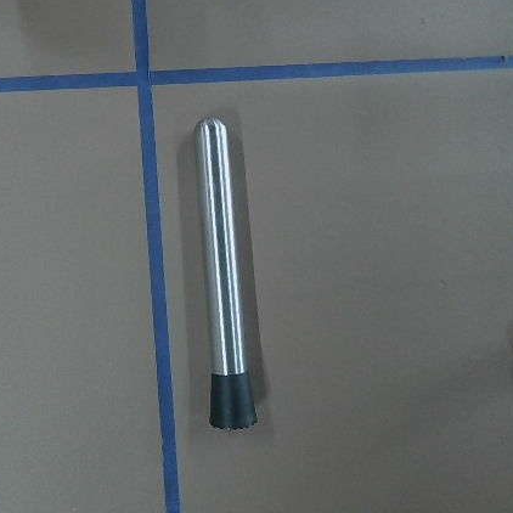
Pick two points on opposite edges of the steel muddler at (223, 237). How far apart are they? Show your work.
Physical size ≈ 20.9 cm
Edge pixels: (218, 118), (233, 430)
Size in the image = √((233 − 218)² + (430 − 118)²) = 312 px
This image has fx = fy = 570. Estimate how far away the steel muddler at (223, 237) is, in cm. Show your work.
Depth = focal length × physical size ÷ size in the image = 570 × 20.9 ÷ 312 = 38.2 cm
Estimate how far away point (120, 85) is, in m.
0.393
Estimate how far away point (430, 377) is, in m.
0.410
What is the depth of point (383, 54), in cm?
40.9
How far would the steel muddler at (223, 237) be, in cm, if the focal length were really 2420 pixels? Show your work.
Depth = focal length × physical size ÷ size in the image = 2420 × 20.9 ÷ 312 = 162.1 cm
